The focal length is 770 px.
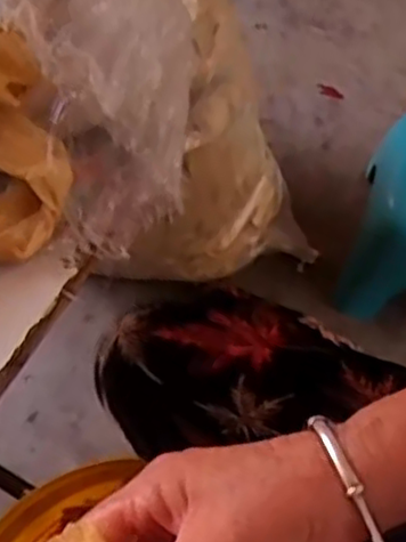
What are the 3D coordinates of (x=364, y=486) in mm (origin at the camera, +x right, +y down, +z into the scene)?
(65, 87, 306)

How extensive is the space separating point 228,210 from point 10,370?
18.23 inches

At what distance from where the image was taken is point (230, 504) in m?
0.305

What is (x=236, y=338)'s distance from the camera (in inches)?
20.54

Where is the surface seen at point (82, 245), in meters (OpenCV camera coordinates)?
(-0.060, -0.013, 0.409)

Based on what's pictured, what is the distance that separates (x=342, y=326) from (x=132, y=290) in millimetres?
251

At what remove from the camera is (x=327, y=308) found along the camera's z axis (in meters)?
0.927

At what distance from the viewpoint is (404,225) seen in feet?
2.612

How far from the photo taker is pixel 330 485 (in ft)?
1.000

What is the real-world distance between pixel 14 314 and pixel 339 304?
0.580 meters

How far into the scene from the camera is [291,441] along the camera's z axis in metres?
0.321

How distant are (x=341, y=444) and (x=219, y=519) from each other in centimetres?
5.7

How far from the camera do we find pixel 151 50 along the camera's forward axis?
0.393 metres

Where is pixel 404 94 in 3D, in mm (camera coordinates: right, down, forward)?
(284, -249, 1063)

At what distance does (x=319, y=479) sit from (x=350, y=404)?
16.7 cm

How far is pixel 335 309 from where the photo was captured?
3.029 feet

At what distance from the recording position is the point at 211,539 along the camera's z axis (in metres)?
0.300
